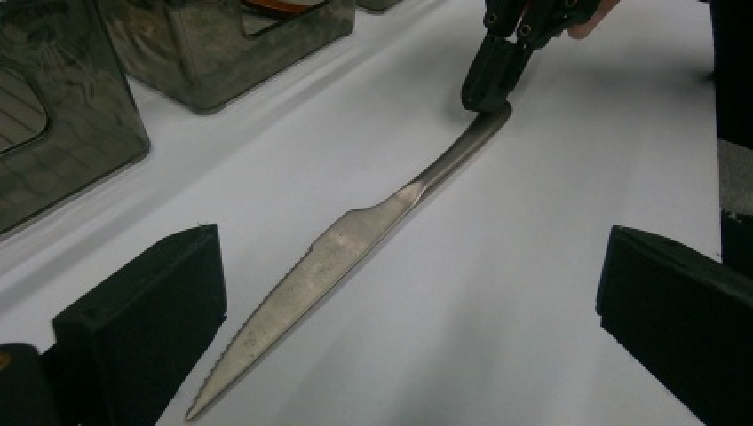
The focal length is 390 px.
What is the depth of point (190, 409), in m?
0.120
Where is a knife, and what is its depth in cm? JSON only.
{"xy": [361, 228], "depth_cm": 17.4}
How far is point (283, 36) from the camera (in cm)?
23.1
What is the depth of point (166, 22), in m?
0.176
